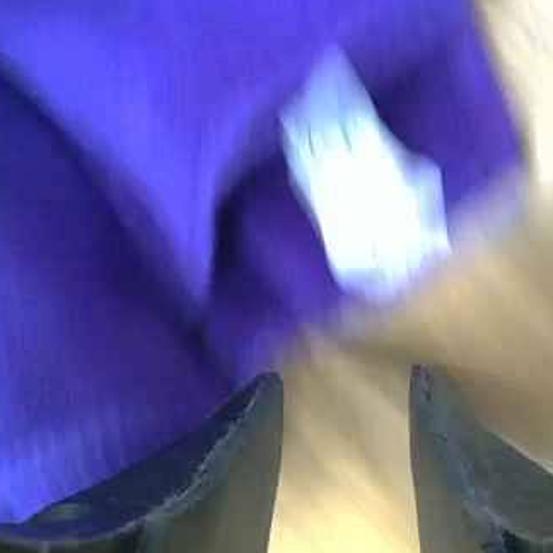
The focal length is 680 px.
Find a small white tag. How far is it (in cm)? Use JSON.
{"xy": [371, 197], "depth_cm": 12.8}
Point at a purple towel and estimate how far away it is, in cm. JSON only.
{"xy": [128, 265], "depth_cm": 15.9}
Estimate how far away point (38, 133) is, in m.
0.167
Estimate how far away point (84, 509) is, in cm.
7.4
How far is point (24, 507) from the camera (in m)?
0.134
